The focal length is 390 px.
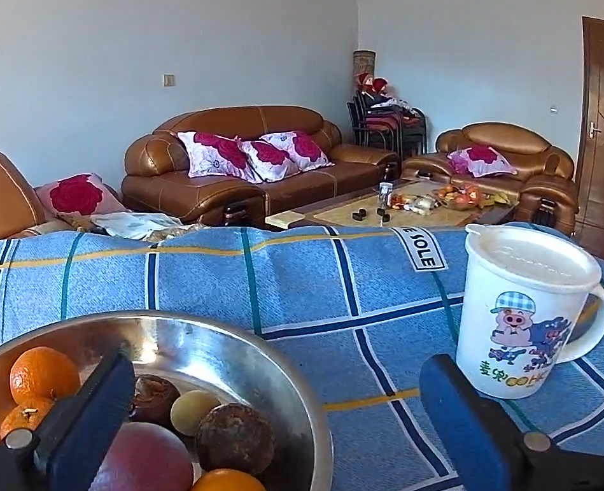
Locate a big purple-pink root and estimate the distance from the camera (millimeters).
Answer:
[144, 474], 127 millimeters

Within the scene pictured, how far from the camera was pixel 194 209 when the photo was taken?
6.452ft

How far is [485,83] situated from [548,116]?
737 millimetres

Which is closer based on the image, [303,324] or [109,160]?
[303,324]

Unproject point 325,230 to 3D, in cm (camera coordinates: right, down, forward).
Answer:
(2.1, -1.3, 35.1)

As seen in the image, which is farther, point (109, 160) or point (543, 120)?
point (543, 120)

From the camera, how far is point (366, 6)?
399.2 cm

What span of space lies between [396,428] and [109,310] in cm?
22.7

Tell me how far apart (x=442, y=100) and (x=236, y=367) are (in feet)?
13.771

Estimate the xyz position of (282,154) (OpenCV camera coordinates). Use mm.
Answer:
(-130, -641, 2709)

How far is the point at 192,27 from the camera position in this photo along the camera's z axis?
258.7cm

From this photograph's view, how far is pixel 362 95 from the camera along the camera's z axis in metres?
3.829

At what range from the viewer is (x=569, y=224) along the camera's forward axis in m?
2.478

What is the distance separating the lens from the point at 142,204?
222.3 centimetres

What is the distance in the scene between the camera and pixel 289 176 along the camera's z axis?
2616mm

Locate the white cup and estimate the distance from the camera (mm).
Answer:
(523, 314), 203 mm

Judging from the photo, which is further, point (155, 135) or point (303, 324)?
point (155, 135)

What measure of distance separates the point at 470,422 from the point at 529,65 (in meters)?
4.214

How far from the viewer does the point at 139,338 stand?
253mm
